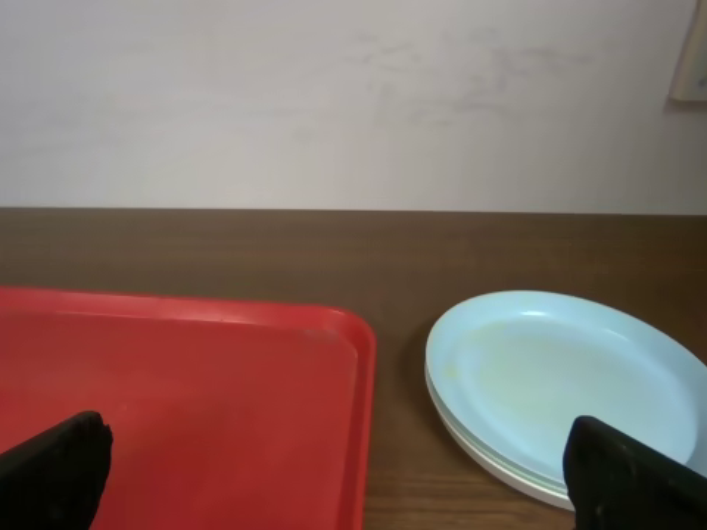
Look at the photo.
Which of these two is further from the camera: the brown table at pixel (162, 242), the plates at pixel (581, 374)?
the brown table

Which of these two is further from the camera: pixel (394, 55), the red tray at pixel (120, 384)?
pixel (394, 55)

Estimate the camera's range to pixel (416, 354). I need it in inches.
15.0 in

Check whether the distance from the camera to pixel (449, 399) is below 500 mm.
yep

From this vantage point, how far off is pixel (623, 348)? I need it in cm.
36.6 cm

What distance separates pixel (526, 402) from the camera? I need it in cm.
32.8 cm

